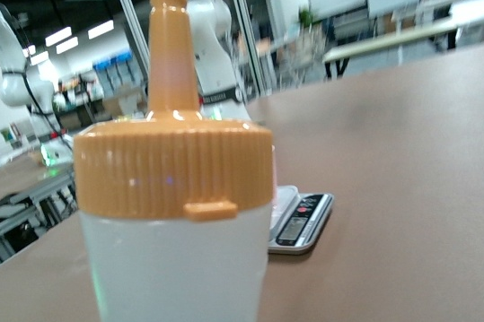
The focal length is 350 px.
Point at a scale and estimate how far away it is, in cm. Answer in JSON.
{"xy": [299, 216], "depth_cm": 49.1}
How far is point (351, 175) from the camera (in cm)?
61.4
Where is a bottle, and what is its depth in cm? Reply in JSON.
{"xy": [175, 182], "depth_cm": 7.6}
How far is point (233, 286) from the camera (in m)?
0.087
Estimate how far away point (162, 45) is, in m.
0.088
